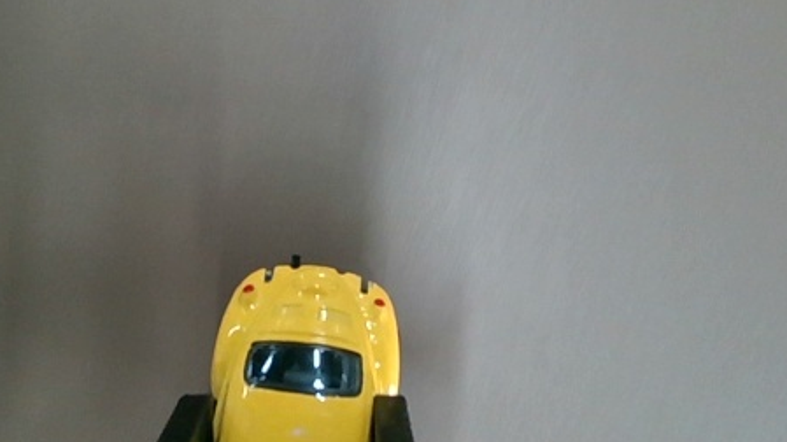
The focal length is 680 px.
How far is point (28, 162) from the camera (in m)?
0.192
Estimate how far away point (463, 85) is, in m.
0.195
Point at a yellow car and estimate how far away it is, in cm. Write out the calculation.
Position in the image: (305, 348)
Opposite edges: (213, 420), (368, 436)
Size in the image = √((368 − 213)² + (436 − 420)²) = 156 px
True size ≈ 3.3 cm
Distance = focal length × true size ÷ size in the image = 680 × 3.3 ÷ 156 = 14.4 cm
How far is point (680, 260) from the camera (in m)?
0.193
